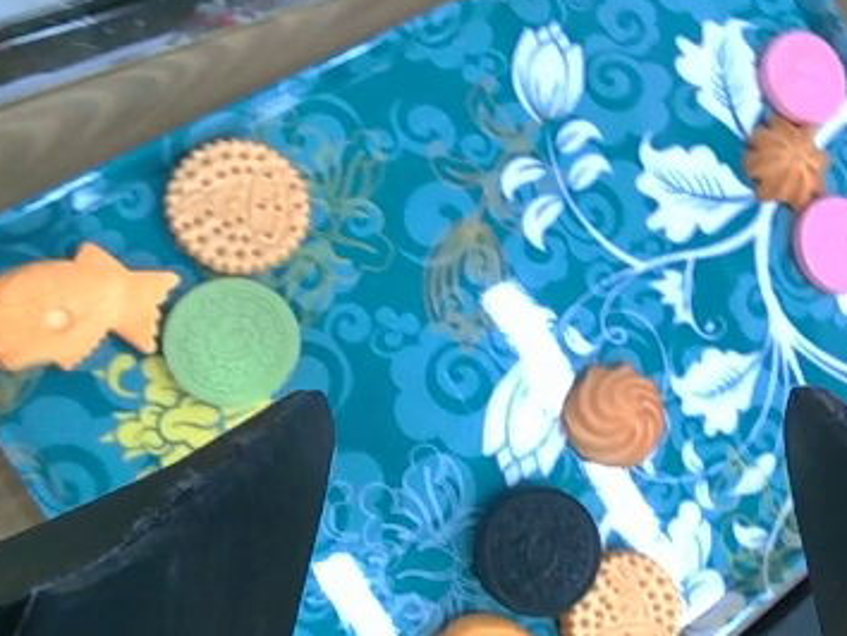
Question: If this photo were flipped horizontally, which side of the black cookie at (539, 534) would the orange cookie at (235, 199) appear on, left or right?
Answer: right

Question: As the camera sees it, on which side, left or right, is the black cookie at (539, 534) free to be touched without a sideways swipe also catching the orange cookie at (235, 199)?
Answer: right

